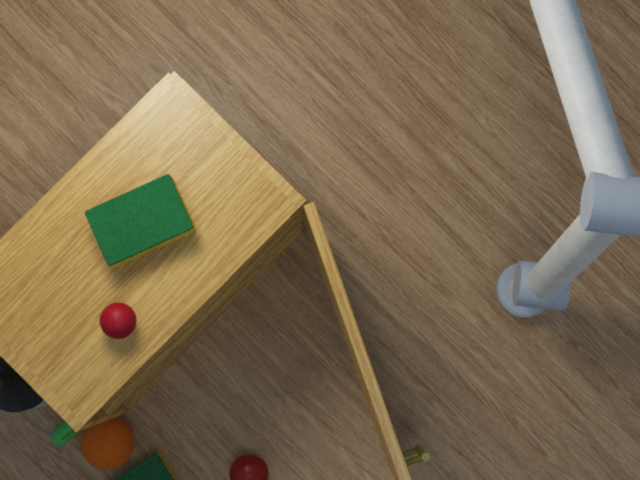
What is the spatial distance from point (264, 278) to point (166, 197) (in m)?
0.381

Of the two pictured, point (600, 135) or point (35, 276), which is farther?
point (35, 276)

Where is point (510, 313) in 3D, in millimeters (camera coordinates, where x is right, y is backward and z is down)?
(277, -1674, 107)

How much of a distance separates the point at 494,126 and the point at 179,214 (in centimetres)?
58.2

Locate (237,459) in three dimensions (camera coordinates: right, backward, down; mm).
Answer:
(-117, -1639, 312)

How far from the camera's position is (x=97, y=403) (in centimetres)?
136.3

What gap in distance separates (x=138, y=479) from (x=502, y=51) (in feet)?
2.700

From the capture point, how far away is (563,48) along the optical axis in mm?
1205

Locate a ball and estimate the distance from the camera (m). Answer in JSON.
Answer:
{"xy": [118, 320], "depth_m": 1.329}

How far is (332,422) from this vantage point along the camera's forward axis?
5.514ft

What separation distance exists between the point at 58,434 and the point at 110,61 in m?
0.555

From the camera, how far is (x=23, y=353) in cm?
136.8

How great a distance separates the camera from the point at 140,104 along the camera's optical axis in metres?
1.394

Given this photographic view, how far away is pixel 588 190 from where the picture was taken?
1170 mm

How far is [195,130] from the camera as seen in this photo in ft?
4.564

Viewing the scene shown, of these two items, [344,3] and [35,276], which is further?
[344,3]

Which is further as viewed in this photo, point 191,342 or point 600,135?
point 191,342

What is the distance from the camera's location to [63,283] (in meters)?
1.375
